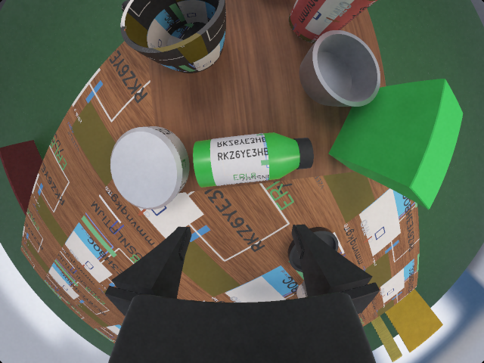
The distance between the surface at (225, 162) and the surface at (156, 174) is 3 inches.
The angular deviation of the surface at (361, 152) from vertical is 0 degrees.
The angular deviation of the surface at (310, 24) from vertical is 0 degrees.
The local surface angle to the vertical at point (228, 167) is 85 degrees.
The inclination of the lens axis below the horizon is 73 degrees.
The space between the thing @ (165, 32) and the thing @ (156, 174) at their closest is 2 inches.
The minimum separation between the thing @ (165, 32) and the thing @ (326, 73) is 3 inches.
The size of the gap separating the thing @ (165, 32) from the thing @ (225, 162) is 3 inches.
